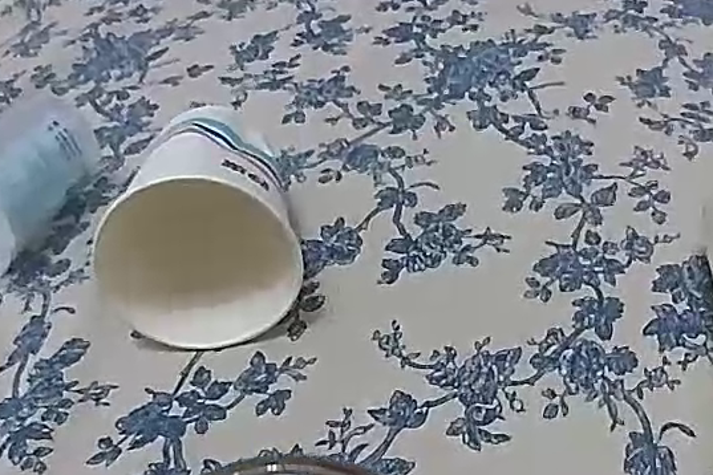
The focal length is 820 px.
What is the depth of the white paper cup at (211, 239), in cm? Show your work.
True size ≈ 7.1 cm
Edges: (129, 183), (297, 298)
Apparent size = √((297 - 129)² + (298 - 183)²) = 204 px
Depth = focal length × true size / apparent size = 820 × 7.1 / 204 = 28.5 cm
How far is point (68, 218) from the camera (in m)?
0.375
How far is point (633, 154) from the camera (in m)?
0.352
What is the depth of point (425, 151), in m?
0.373
